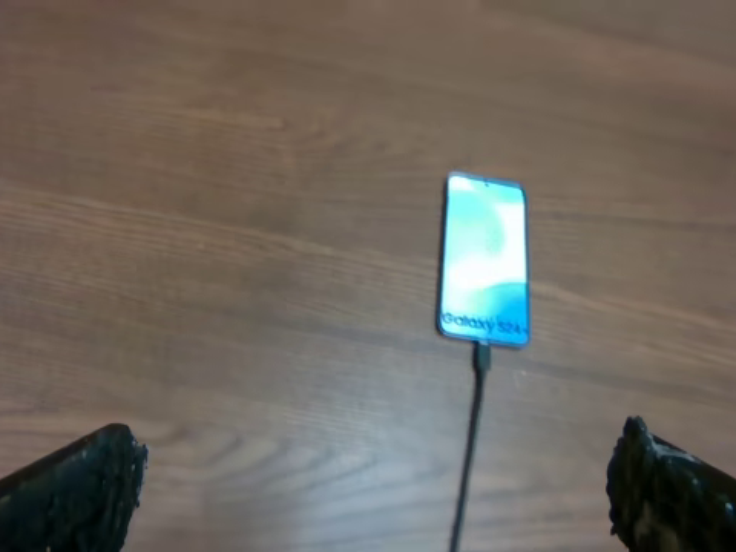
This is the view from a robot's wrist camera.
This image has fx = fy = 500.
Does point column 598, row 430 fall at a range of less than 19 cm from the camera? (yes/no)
No

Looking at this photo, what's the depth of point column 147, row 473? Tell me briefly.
That's 32.2 cm.

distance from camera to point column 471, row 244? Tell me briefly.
The depth is 42.6 cm.

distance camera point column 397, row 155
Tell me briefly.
47.0 cm or so.

